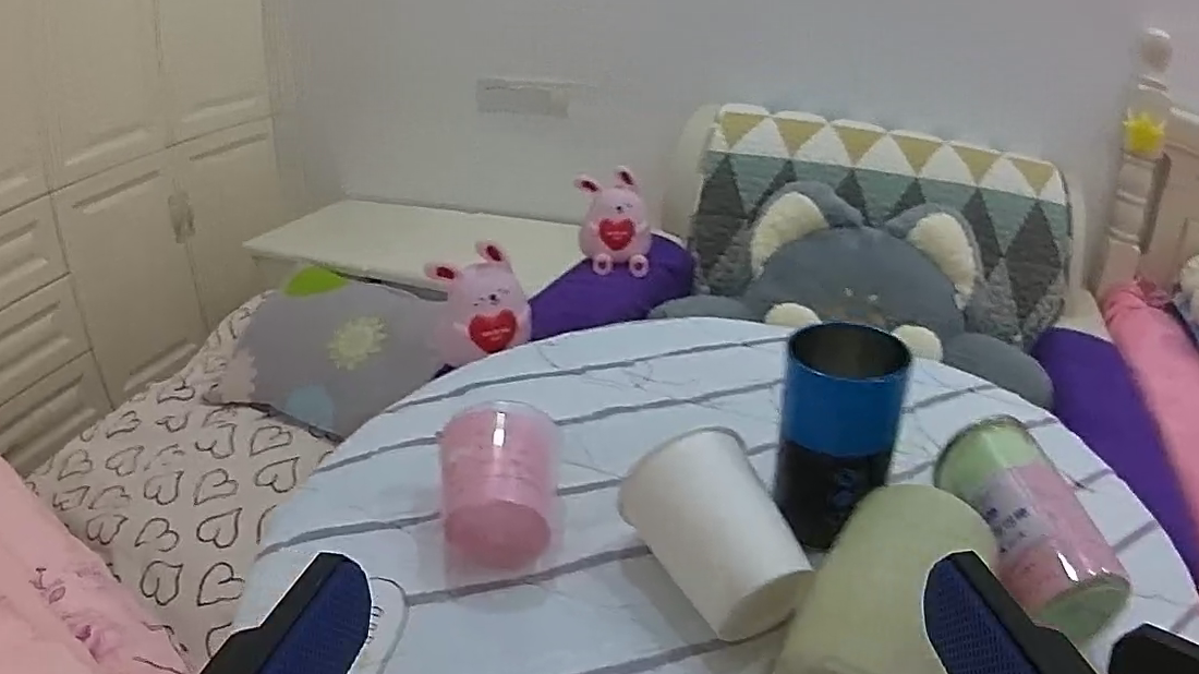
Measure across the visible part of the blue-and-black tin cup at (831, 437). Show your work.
Real size ~ 5.9 cm
Endpoints: (778, 432), (895, 444)
Size in the image = sqrt((895 - 778)**2 + (444 - 432)**2) = 118 px
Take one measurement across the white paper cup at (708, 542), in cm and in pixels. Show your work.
Real size ~ 5.8 cm
Endpoints: (665, 570), (772, 502)
Size in the image = sqrt((772 - 665)**2 + (570 - 502)**2) = 127 px
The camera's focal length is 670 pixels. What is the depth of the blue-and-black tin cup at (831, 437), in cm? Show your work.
Depth = focal length * real size / size in the image = 670 * 5.9 / 118 = 33.5 cm
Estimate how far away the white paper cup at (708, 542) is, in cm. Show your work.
Depth = focal length * real size / size in the image = 670 * 5.8 / 127 = 30.6 cm
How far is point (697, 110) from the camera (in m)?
1.293
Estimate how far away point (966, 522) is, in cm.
26.1
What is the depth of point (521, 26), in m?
1.348
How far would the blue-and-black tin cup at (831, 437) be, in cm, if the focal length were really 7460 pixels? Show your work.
Depth = focal length * real size / size in the image = 7460 * 5.9 / 118 = 373.0 cm
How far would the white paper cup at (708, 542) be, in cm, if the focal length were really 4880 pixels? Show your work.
Depth = focal length * real size / size in the image = 4880 * 5.8 / 127 = 222.9 cm
